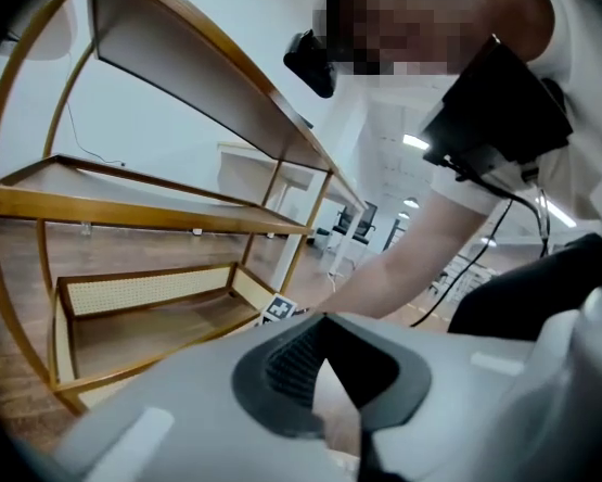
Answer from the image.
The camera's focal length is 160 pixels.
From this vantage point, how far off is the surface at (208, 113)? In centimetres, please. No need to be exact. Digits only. 29
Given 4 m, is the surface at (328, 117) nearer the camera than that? Yes.
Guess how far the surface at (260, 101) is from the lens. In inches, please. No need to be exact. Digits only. 7
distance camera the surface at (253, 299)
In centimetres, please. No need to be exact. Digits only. 63
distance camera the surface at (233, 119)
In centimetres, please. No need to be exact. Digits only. 29
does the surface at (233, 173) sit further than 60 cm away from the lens Yes.
